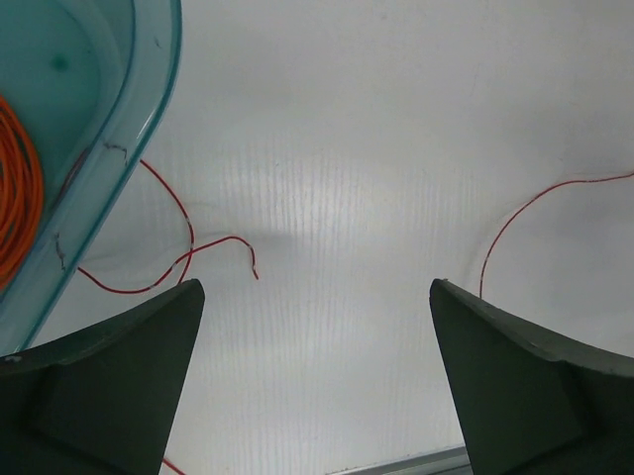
Query: What distance is the surface at (462, 384) from the camera at? I need it in millimetres.
Result: Around 116 millimeters
Query: Can you tell me which is farther away, the surface at (138, 362) or the surface at (333, 142)?
Result: The surface at (333, 142)
Query: I want to know how far the surface at (344, 19) is from the camera. I need it in millimetres.
Result: Around 229 millimeters
Query: Can you tell how far the surface at (342, 131) is from the camera? I need it in millimetres.
Result: Around 239 millimeters
Query: What's the camera's distance to the surface at (364, 78)? I need it in millimetres.
Result: Around 238 millimeters
Query: Report the depth value at the surface at (506, 39). I need it in millimetres.
Result: Around 264 millimeters
Query: I'd like to know the distance between the surface at (364, 78) and the surface at (462, 384). I need it in millimetres.
Result: Around 191 millimeters
